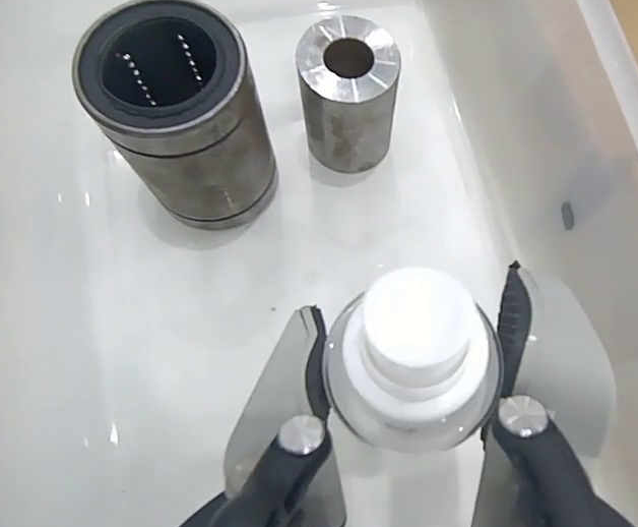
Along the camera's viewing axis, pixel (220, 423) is 0.198 metres out.
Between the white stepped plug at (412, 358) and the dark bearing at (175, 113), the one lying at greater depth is the dark bearing.
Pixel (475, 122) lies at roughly 0.227 metres from the camera.
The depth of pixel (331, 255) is 0.218 metres.
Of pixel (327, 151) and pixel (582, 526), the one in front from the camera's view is pixel (582, 526).
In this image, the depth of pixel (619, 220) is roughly 0.130 metres.
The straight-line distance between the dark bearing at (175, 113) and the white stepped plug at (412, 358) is 0.111 metres.
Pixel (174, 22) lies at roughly 0.174 metres from the camera.
